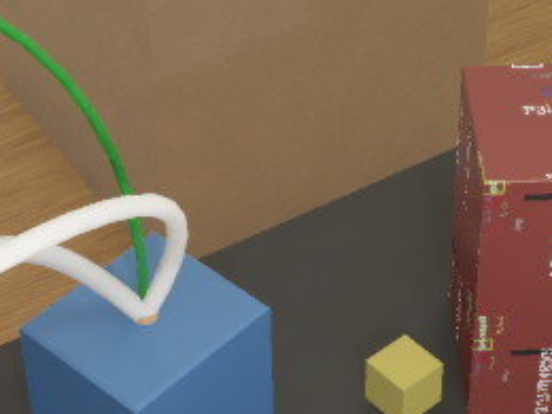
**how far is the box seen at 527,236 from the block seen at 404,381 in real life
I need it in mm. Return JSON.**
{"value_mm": 116}

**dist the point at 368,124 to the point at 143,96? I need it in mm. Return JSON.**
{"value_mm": 314}

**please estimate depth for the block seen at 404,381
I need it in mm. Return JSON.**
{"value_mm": 989}

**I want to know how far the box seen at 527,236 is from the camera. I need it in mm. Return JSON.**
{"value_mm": 919}

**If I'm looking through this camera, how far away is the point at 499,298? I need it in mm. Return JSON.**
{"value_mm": 947}

